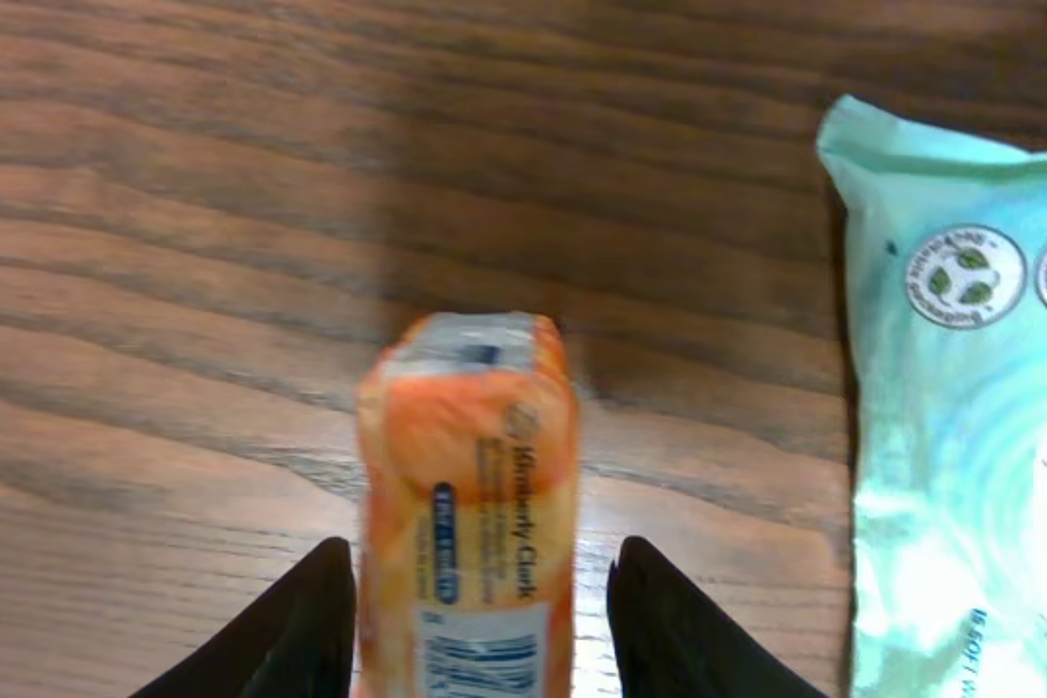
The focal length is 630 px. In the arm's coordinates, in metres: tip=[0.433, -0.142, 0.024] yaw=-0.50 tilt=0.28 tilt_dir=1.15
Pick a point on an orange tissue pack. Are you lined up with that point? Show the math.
Orange tissue pack: pixel (472, 507)
Where the gripper would land: (473, 572)
Offset right in the image ~ 0.000 m
Offset up in the image ~ 0.018 m
Image right, in the arm's axes = (cos(yaw), sin(yaw)) = (cos(-0.50), sin(-0.50)) = (0.878, -0.479)
Image up, in the arm's axes = (-sin(yaw), cos(yaw)) = (0.479, 0.878)
Move = offset right * image right + offset up * image up = 0.000 * (0.878, -0.479) + 0.018 * (0.479, 0.878) = (0.009, 0.016) m
Target = tip + move = (0.433, -0.142) + (0.009, 0.016) = (0.442, -0.126) m
Length of the move = sqrt(0.009**2 + 0.016**2) = 0.018 m
Lined up (within 0.02 m)? 0.018 < 0.02, so yes
